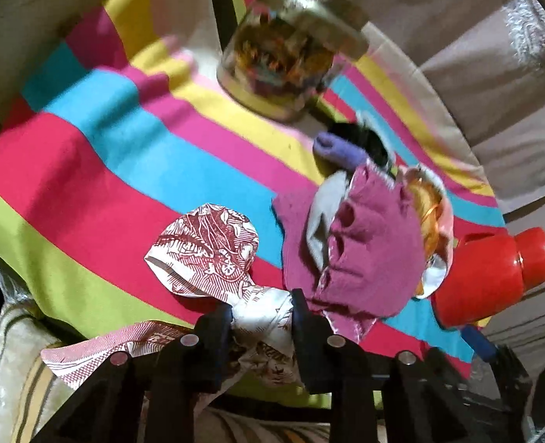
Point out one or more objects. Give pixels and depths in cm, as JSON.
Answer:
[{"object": "striped tablecloth", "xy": [109, 165], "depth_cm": 13.5}, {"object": "red-and-white patterned cloth", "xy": [207, 247], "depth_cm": 11.2}, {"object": "magenta fingerless glove", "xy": [366, 243], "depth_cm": 15.9}]

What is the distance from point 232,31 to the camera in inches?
9.38

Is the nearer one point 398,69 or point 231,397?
point 231,397

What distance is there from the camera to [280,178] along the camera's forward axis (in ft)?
0.738

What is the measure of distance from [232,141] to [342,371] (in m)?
0.204

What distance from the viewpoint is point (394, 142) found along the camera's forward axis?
479 mm

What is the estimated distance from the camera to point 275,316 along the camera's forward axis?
9.8 centimetres

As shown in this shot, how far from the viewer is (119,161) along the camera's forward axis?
0.142m

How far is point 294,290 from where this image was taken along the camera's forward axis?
0.383 ft

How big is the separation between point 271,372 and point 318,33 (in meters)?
0.254

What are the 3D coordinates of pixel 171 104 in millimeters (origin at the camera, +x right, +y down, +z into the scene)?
(-90, -107, 186)

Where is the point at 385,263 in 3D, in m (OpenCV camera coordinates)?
(0.085, 0.030, 0.164)

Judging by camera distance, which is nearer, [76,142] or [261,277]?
[76,142]

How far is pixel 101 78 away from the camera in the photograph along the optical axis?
130 mm

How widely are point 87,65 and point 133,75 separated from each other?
0.048 meters

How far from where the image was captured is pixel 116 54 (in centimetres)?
14.1

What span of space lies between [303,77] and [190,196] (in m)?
0.160

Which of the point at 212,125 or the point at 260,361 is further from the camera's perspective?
the point at 212,125
